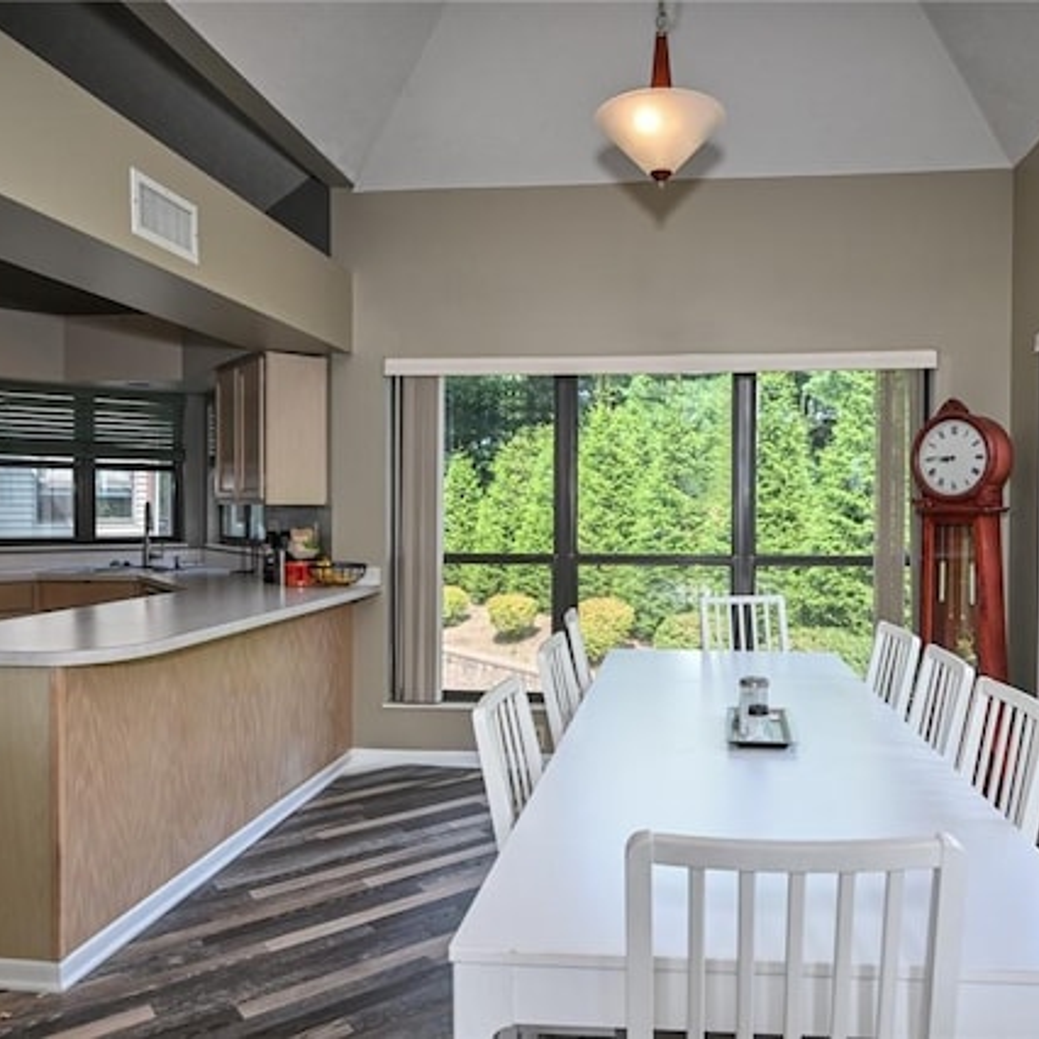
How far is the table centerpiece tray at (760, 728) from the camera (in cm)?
227.0
